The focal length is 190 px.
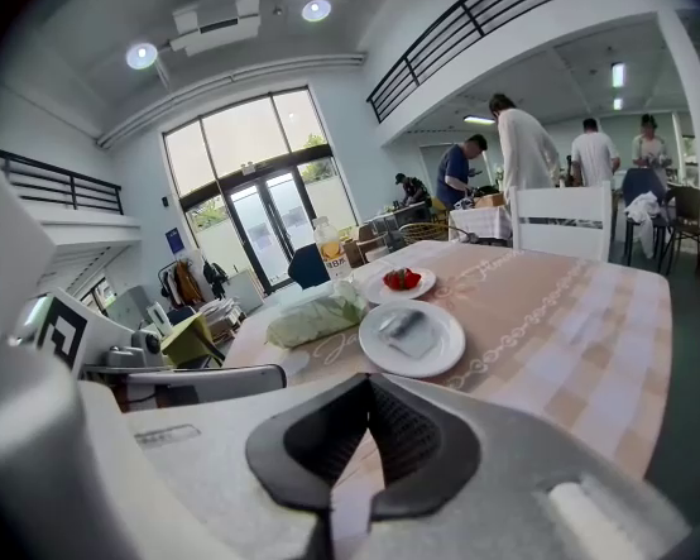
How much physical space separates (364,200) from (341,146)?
4.223 feet

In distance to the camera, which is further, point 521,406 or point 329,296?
point 329,296

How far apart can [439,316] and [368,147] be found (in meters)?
4.585

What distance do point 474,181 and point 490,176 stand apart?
67.5 centimetres

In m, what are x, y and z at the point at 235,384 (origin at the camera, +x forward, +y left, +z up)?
(0.101, 0.071, -0.064)

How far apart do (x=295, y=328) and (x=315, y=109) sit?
4.994 metres

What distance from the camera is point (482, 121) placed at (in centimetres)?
297.7

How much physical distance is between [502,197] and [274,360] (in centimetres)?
189.6

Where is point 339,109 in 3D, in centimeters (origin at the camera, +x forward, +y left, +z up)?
(336.2, 32.7, 374.0)

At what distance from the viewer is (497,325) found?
0.194m

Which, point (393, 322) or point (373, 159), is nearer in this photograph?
point (393, 322)

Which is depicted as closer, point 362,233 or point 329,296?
point 329,296

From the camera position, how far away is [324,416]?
71 millimetres

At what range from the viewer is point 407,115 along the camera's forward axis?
2.892 m

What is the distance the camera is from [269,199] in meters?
3.688

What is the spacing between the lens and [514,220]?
554mm

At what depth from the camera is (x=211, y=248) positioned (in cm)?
354.8

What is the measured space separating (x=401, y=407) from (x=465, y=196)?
7.105ft

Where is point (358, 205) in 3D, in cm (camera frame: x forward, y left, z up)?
(389.4, -15.7, 158.9)

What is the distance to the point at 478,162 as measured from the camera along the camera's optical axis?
138.91 inches

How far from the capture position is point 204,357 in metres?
1.280

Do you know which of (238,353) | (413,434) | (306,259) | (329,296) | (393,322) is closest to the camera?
(413,434)

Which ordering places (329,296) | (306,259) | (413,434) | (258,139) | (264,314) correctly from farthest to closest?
(258,139), (306,259), (264,314), (329,296), (413,434)
